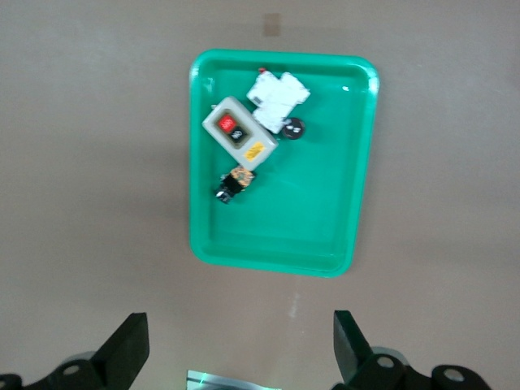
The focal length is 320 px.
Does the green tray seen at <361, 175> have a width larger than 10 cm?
Yes.
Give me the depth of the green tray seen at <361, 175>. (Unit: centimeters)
Maybe 45.6 cm.
